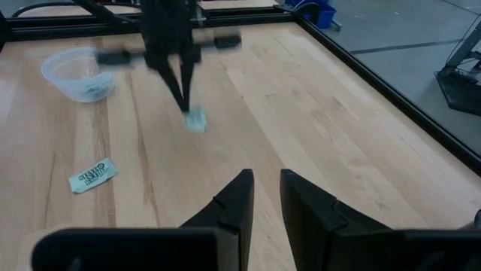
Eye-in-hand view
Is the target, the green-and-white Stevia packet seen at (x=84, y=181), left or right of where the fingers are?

left

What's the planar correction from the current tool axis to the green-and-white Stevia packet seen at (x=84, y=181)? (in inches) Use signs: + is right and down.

(-8.4, 4.2)

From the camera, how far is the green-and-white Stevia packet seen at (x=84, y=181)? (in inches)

12.2

